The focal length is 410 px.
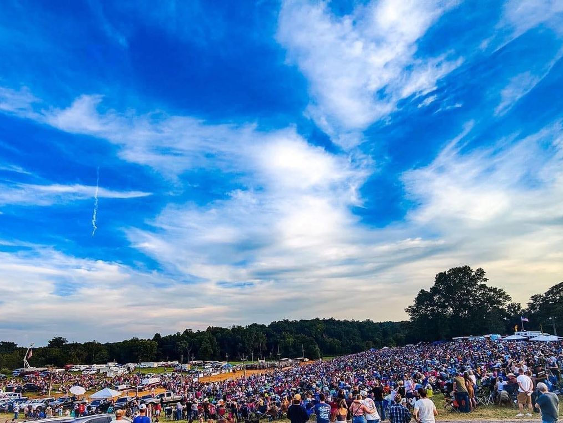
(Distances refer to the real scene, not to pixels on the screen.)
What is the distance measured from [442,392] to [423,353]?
2627cm

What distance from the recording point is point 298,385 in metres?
31.1

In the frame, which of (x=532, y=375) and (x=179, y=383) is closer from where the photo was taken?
(x=532, y=375)

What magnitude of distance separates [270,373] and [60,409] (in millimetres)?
32606

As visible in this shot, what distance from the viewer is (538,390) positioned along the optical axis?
543 inches

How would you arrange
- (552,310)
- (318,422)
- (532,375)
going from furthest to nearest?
1. (552,310)
2. (532,375)
3. (318,422)

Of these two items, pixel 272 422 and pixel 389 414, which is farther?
pixel 272 422

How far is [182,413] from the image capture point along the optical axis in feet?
89.4

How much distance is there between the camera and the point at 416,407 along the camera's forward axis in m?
8.95

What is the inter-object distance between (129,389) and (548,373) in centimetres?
5013

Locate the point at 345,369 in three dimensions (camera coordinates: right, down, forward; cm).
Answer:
(696, 1706, 4406)

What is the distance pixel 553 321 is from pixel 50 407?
8347 centimetres

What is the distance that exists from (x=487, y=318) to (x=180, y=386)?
2340 inches

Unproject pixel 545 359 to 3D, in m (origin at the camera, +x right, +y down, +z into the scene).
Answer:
(15.17, 8.49, 23.48)

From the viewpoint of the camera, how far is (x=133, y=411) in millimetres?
28661

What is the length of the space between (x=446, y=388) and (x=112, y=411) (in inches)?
921

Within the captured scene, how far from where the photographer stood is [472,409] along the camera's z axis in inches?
641

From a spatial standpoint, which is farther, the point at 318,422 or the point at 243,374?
the point at 243,374

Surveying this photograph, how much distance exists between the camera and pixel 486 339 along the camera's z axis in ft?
187

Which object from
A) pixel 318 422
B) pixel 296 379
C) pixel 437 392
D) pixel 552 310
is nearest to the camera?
pixel 318 422

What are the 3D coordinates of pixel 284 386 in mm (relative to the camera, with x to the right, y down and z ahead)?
(209, 13518, 31448)

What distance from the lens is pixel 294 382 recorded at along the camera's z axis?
35031 mm

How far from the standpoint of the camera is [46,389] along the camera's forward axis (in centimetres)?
5474
